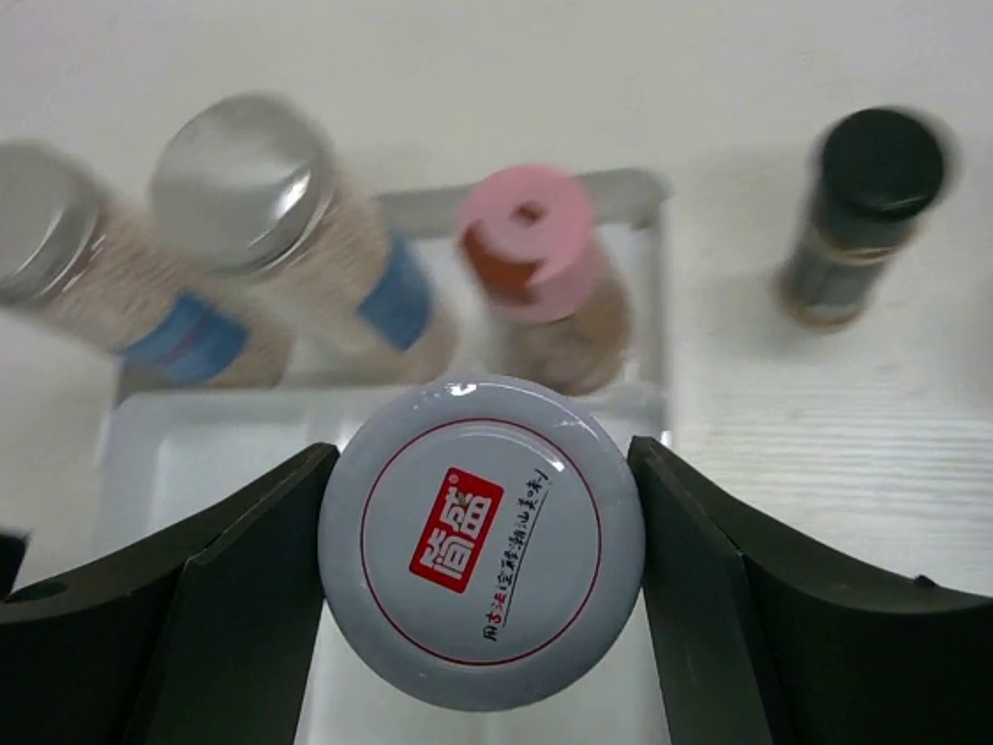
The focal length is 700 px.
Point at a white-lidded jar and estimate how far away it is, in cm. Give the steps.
Pixel: (482, 532)
Opposite edges: (481, 378), (481, 710)
Apparent size = 710 - 378 = 332 px
Actual size ≈ 6.0 cm
Distance from the camera = focal length * actual size / apparent size = 700 * 6.0 / 332 = 12.7 cm
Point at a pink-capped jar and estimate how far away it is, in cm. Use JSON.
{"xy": [530, 244], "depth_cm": 22.9}
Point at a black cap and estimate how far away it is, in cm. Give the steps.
Pixel: (882, 158)
Opposite edges: (830, 135), (938, 195)
Apparent size = sqrt((938 - 830)^2 + (195 - 135)^2) = 124 px
Actual size ≈ 3.7 cm
Distance from the camera = focal length * actual size / apparent size = 700 * 3.7 / 124 = 20.9 cm
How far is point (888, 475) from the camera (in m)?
0.28
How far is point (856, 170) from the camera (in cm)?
21.6
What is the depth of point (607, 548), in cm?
12.4
